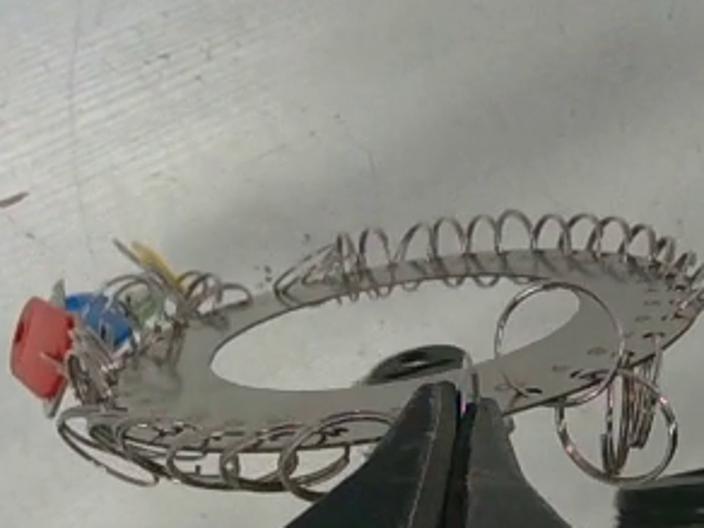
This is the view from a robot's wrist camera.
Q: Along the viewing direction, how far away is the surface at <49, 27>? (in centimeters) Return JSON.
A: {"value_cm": 43.1}
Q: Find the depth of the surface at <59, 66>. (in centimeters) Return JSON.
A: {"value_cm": 43.3}
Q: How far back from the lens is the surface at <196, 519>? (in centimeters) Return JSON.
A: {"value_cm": 46.7}
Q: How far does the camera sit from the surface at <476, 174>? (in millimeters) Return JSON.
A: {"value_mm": 462}
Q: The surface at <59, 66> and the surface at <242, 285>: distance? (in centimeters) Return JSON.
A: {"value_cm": 12.3}
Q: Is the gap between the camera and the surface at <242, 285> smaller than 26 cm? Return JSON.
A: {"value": false}
